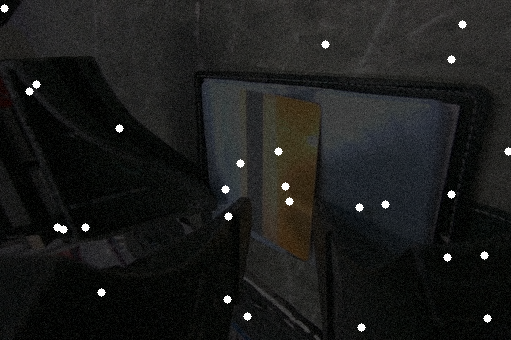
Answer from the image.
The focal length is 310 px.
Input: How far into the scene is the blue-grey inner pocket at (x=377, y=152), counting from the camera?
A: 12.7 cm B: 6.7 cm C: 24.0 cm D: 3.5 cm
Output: A: 12.7 cm
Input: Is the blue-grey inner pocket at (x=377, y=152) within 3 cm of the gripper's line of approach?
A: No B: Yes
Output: A: No
